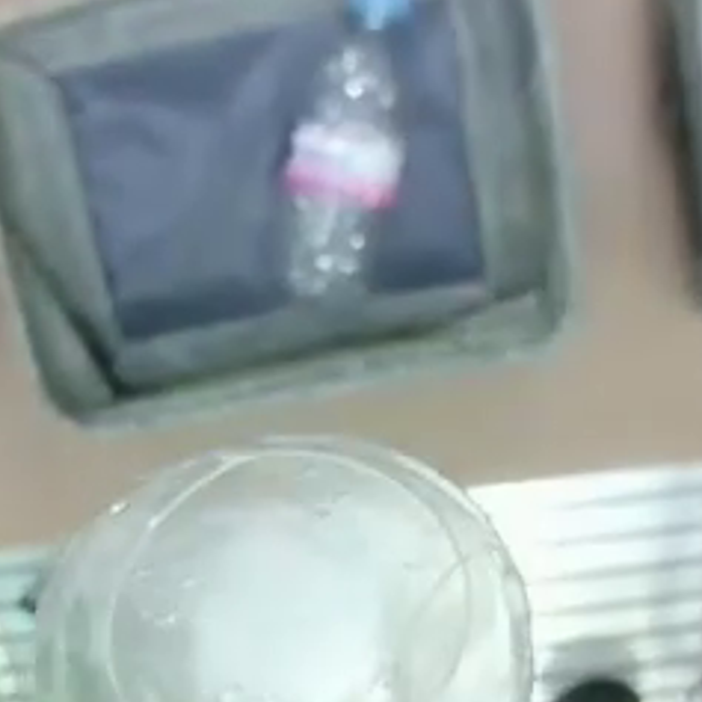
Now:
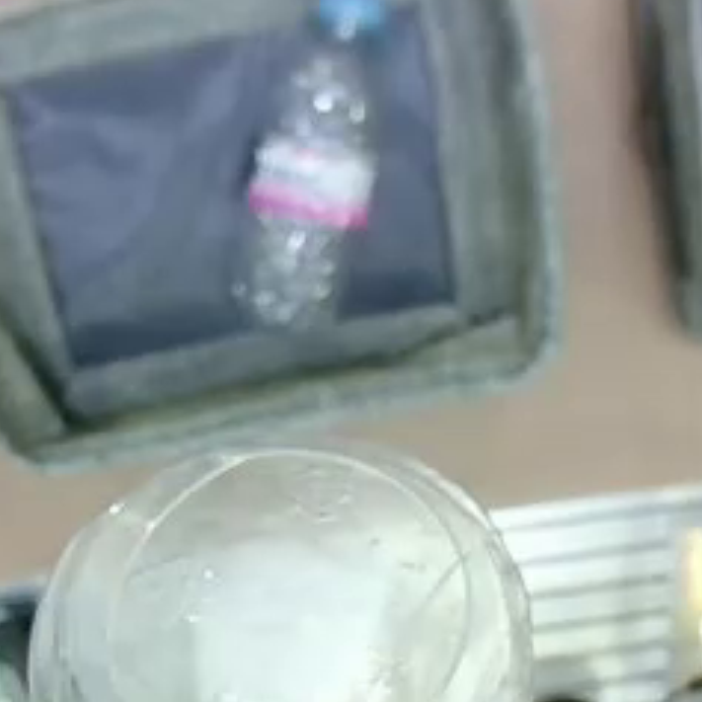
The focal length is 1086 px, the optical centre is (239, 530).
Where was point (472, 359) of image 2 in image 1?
[495, 331]
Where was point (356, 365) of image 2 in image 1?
[389, 339]
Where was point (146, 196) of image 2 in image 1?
[191, 179]
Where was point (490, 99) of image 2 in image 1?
[513, 86]
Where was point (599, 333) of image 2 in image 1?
[624, 311]
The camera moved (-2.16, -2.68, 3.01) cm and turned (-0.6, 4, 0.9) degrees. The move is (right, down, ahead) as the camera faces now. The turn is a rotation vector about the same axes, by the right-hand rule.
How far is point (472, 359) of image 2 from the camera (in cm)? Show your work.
Same point in image 1: (495, 331)
Lens distortion: too large to triangulate
Depth ≈ 52.7 cm
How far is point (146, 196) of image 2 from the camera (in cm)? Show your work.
Same point in image 1: (191, 179)
Lens distortion: too large to triangulate
Depth ≈ 54.1 cm
